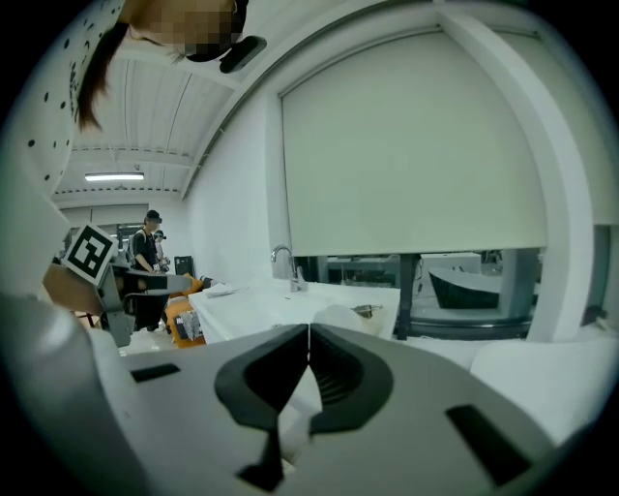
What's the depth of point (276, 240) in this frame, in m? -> 1.015m
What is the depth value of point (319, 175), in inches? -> 34.9in
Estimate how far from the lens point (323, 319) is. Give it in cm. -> 37.8cm
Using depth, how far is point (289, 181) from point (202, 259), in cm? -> 211.9cm
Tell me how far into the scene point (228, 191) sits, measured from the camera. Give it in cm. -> 133.0cm
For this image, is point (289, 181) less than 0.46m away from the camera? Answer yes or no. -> No
